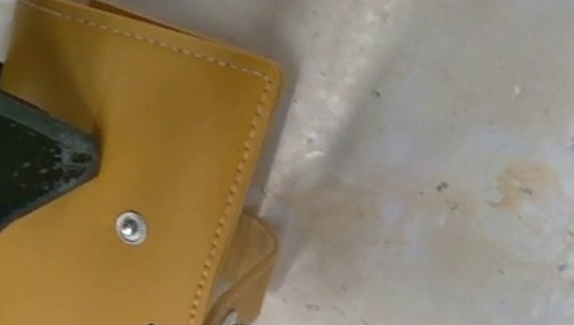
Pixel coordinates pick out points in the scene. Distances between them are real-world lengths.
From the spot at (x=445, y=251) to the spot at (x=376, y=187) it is 0.024 metres.
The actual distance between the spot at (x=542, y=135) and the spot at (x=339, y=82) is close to 0.050 metres.
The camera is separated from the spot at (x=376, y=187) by 0.186 metres.
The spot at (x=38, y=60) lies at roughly 0.177 metres from the camera.
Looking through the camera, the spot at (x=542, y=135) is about 0.175 metres away.
